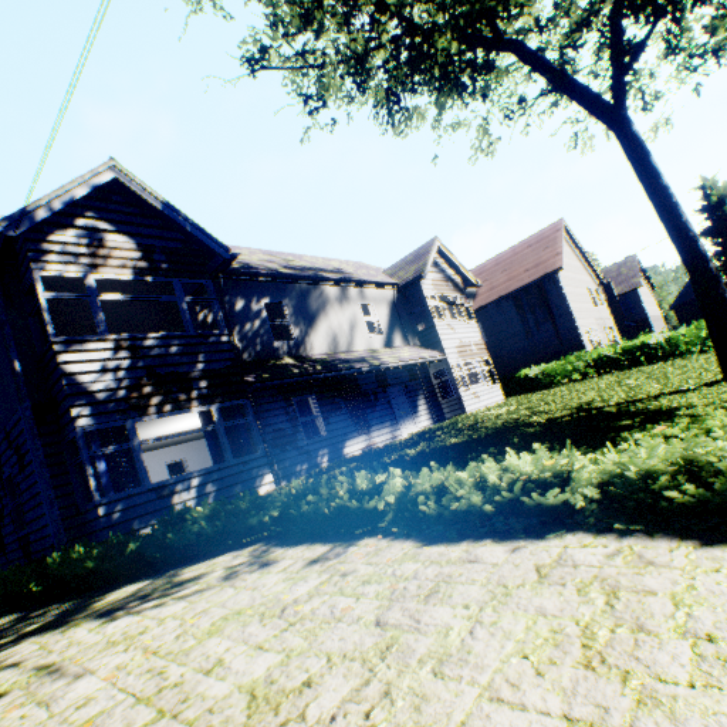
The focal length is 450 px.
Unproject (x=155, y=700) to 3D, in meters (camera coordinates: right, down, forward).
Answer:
(-1.42, 2.32, 3.01)

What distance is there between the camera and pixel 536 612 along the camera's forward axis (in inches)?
112

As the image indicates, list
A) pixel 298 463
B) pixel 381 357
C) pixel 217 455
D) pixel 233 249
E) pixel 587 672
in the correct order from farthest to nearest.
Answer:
pixel 233 249 → pixel 381 357 → pixel 298 463 → pixel 217 455 → pixel 587 672

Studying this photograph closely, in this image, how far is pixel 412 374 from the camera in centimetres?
2037

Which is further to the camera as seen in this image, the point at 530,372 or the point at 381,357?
the point at 530,372

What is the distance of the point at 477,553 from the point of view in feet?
13.5

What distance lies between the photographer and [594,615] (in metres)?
2.63

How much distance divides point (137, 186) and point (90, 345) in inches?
173

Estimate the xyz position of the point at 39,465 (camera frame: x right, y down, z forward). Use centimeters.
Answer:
(-678, 216, 963)

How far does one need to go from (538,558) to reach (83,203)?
40.5ft

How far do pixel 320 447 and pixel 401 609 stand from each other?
1187 centimetres

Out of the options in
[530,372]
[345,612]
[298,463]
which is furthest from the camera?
[530,372]

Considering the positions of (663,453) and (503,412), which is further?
(503,412)

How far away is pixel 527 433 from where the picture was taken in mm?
8946

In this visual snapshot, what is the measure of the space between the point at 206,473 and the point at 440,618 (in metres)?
8.92

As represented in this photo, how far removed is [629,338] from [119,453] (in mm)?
54580

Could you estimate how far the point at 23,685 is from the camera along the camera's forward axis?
387cm

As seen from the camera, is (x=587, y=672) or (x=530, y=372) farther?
(x=530, y=372)

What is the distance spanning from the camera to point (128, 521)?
934cm

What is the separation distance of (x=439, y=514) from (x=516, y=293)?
28684 mm

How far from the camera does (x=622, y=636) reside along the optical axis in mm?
2362

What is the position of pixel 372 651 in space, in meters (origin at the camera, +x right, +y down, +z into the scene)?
(0.06, 1.92, 2.90)

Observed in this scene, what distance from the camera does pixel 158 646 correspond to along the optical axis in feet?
12.9
